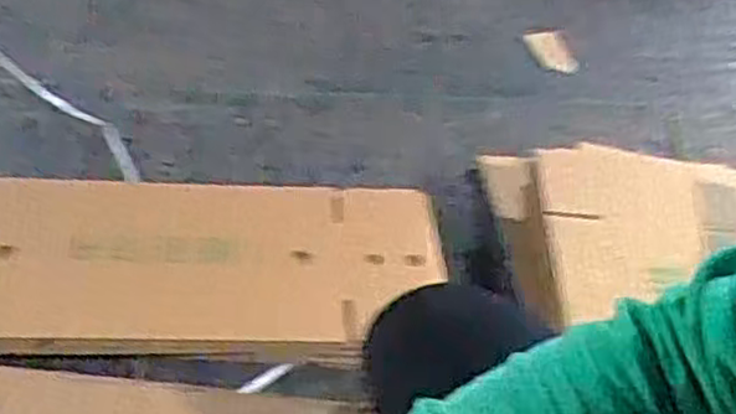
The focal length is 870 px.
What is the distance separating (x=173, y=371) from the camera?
37.59 inches

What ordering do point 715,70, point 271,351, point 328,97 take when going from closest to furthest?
point 271,351
point 328,97
point 715,70

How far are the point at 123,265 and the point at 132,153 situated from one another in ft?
0.865

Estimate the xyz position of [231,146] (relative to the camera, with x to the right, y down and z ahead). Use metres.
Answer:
(-0.200, -0.088, 1.258)

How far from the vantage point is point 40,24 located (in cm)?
147.0

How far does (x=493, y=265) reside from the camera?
1.168m

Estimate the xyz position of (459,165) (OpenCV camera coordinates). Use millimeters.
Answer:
(140, -64, 1349)

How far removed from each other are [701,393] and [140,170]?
96.0 cm

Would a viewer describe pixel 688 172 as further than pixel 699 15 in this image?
No

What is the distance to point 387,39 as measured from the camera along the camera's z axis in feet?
5.063

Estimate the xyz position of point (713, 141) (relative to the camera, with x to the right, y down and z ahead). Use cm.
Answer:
(52.2, -10.0, 136.9)

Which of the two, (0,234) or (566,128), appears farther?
(566,128)

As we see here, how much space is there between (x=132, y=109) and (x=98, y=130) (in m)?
0.074

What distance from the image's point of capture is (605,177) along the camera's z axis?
118.6cm

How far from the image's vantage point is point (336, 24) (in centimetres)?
147.3

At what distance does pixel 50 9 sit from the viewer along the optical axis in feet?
4.911

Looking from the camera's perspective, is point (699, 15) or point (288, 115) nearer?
point (288, 115)

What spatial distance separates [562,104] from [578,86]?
0.072 metres

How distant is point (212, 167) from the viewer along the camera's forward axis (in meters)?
1.239

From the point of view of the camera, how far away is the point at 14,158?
3.672 ft

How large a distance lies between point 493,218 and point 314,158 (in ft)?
0.956

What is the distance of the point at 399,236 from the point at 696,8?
3.070 ft

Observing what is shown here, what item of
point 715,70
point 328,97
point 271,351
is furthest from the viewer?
point 715,70
